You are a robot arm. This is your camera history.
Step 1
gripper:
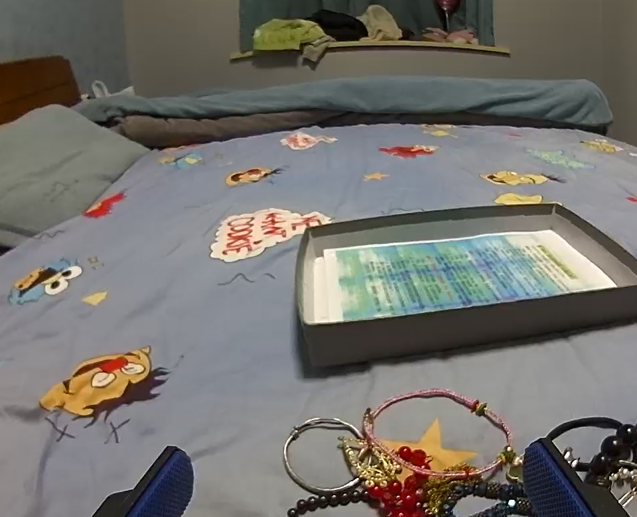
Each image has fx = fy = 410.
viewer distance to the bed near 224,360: 30 cm.
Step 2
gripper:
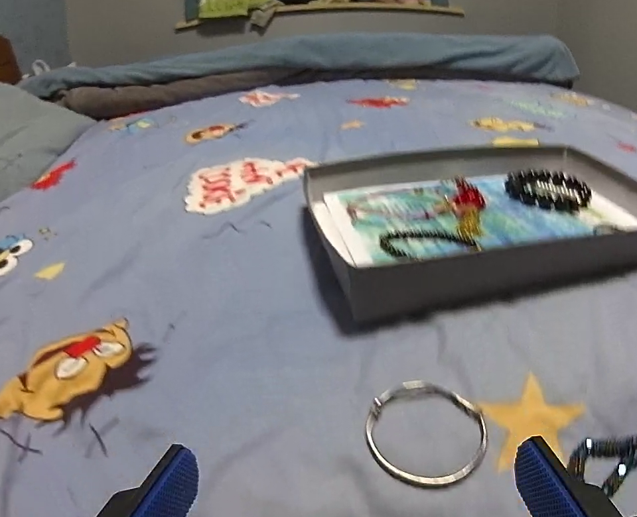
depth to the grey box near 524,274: 22 cm.
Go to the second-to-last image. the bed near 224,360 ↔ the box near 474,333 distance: 19 cm.
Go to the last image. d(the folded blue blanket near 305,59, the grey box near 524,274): 110 cm.
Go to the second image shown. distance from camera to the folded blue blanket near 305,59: 112 cm.
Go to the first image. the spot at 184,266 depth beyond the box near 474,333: 19 cm.
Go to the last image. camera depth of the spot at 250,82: 111 cm.
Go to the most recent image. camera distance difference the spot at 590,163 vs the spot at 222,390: 17 cm.
